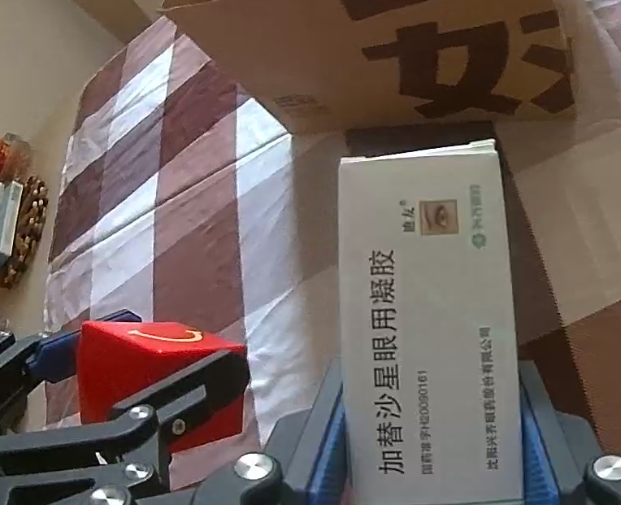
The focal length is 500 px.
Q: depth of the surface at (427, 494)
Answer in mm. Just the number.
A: 93
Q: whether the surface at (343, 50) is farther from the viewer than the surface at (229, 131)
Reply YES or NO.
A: NO
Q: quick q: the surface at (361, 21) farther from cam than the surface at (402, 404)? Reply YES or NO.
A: YES
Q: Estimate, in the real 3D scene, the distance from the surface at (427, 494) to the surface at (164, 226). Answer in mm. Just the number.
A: 414
